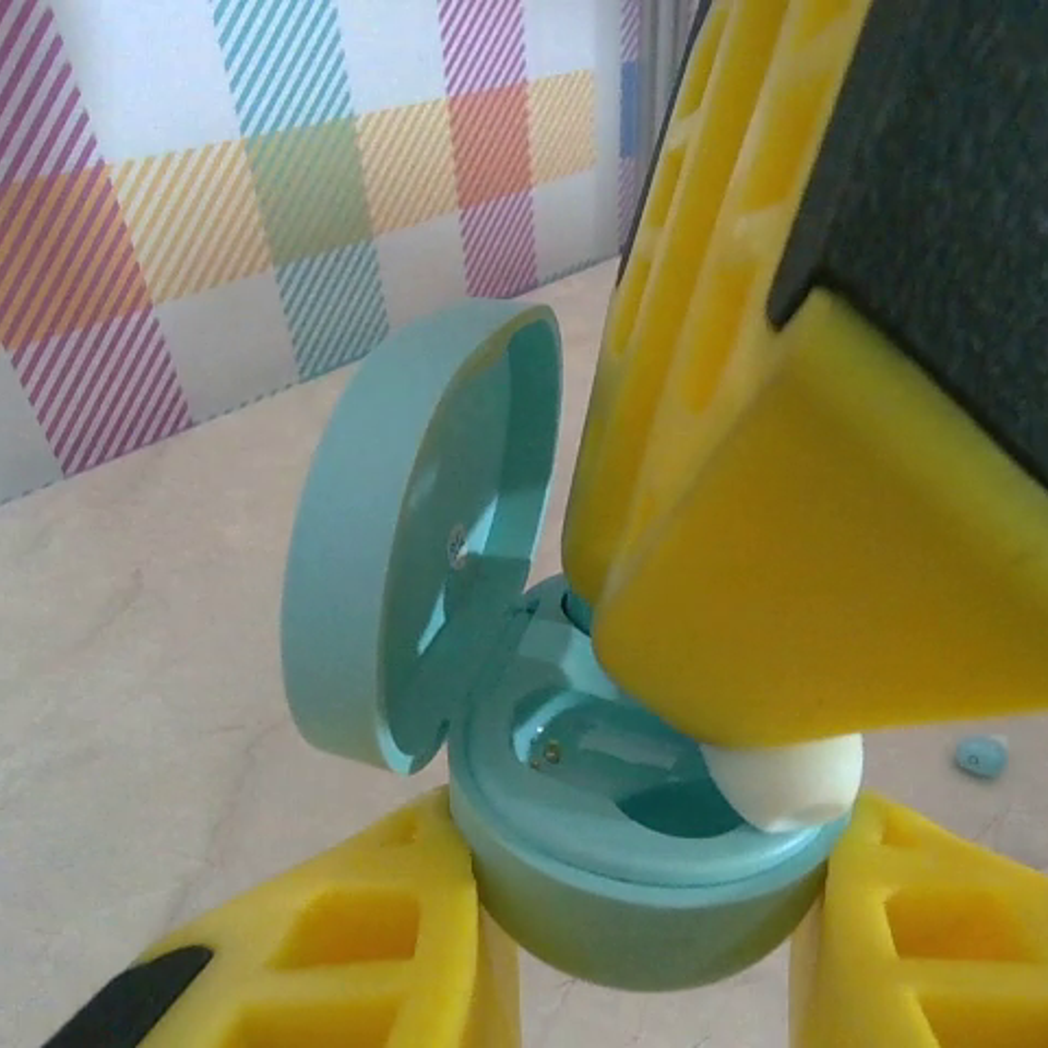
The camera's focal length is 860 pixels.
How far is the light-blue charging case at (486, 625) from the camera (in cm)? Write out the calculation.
Physical size ≈ 5.8 cm
Edges: (348, 387), (695, 984)
Size in the image = √((695 − 348)² + (984 − 387)²) = 691 px
Depth = focal length × physical size / size in the image = 860 × 5.8 / 691 = 7.2 cm
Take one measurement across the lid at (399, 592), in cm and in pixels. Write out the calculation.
Physical size ≈ 4.5 cm
Edges: (355, 759), (477, 299)
Size in the image = √((477 − 355)² + (759 − 299)²) = 476 px
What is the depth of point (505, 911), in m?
0.072
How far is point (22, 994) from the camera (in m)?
0.293
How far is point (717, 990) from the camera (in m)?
0.304
